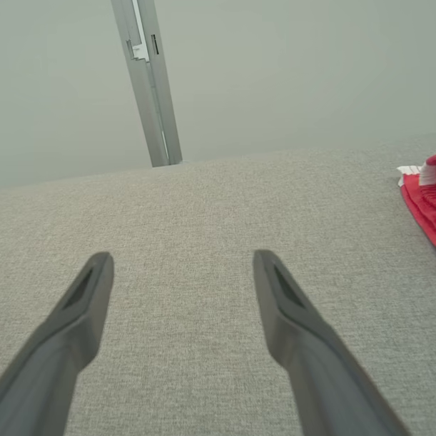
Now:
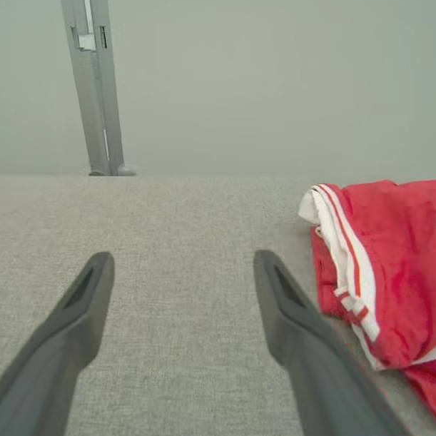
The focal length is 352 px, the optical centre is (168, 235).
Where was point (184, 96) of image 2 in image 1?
[233, 87]
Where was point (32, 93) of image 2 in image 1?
[96, 106]
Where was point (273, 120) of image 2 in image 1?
[323, 96]
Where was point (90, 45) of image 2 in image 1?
[144, 54]
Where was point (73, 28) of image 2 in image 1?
[128, 41]
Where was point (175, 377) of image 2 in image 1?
hidden
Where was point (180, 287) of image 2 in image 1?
[262, 234]
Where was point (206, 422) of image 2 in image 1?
hidden
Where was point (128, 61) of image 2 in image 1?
[178, 62]
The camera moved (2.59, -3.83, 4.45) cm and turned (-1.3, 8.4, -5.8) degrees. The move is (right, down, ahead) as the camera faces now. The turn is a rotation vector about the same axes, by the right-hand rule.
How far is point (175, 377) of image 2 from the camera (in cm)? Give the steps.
Match in image 1: hidden, so can't triangulate
Estimated depth ≈ 19.7 cm
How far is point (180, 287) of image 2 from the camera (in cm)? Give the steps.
Match in image 1: (262, 234)
Lens distortion: small
Without the rotation = (262, 234) rotated by (1.3, -8.4, 5.8) degrees = (209, 233)
Shift in y = 233 − 287 = -54 px
Pixels from centre = 233 − 235 = -2 px
Depth = (focal length × move down − pixels from centre × move ahead) ÷ shift = (352 × (-3.83) − (-2) × 4.45) ÷ (-54) = (-1348.16 − (-8.9)) ÷ (-54) = -1339.26 ÷ (-54) = 24.8 cm
